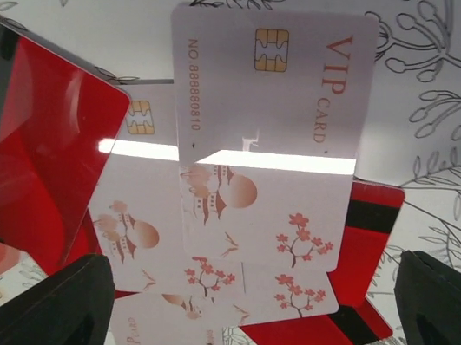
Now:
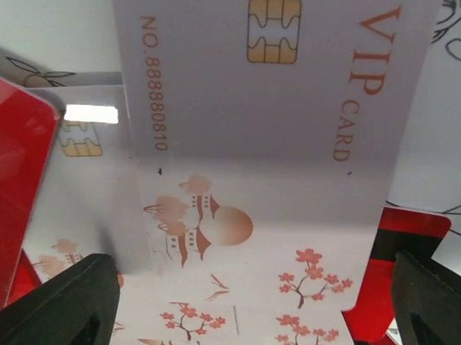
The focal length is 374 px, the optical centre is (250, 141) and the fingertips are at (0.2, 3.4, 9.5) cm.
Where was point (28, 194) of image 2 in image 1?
[100, 163]
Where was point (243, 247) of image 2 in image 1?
[250, 210]
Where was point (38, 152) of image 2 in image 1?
[111, 131]
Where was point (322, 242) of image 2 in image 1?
[308, 208]
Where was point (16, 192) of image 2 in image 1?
[90, 162]
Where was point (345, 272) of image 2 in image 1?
[327, 236]
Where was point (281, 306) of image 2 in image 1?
[279, 265]
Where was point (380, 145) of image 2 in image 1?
[346, 131]
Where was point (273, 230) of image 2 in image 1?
[271, 195]
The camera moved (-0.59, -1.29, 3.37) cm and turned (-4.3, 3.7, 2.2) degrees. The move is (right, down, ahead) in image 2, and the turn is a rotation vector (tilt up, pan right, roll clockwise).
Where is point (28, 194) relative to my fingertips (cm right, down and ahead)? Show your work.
In image 1: (100, 163)
Lens distortion: small
Corrected for the turn = (100, 163) rotated by (4.3, -3.7, -2.2) degrees = (72, 141)
Parallax in y = 141 - 194 = -53 px
Pixels from centre = 141 - 141 = 0 px
Depth = (focal length × move down - pixels from centre × move ahead) / parallax = (374 × (-1.29) - 0 × 3.37) / (-53) = (-482.46 - 0) / (-53) = -482.46 / (-53) = 9.1 cm
Right of the camera = (x - centre x) × depth / focal length = (28 - 250) × 9.1 / 374 = -5.4 cm
Down from the camera = (y - centre y) × depth / focal length = (194 - 141) × 9.1 / 374 = 1.3 cm
Offset = (right, down, depth) - fingertips = (-5.4, 1.3, 9.1) - (0.2, 3.4, 9.5) = (-5.6, -2.1, -0.4) cm
Between the fingers? no
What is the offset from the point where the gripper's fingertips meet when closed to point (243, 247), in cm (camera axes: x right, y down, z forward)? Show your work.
In image 1: (250, 210)
Lens distortion: small
Corrected for the turn = (250, 210) rotated by (4.3, -3.7, -2.2) degrees = (228, 182)
Parallax in y = 182 - 247 = -65 px
Pixels from centre = 182 - 141 = 41 px
Depth = (focal length × move down - pixels from centre × move ahead) / parallax = (374 × (-1.29) - 41 × 3.37) / (-65) = (-482.46 - 138.17) / (-65) = -620.63 / (-65) = 9.5 cm
Right of the camera = (x - centre x) × depth / focal length = (243 - 250) × 9.5 / 374 = -0.2 cm
Down from the camera = (y - centre y) × depth / focal length = (247 - 141) × 9.5 / 374 = 2.7 cm
Offset = (right, down, depth) - fingertips = (-0.2, 2.7, 9.5) - (0.2, 3.4, 9.5) = (-0.4, -0.7, 0.0) cm
Between the fingers? yes
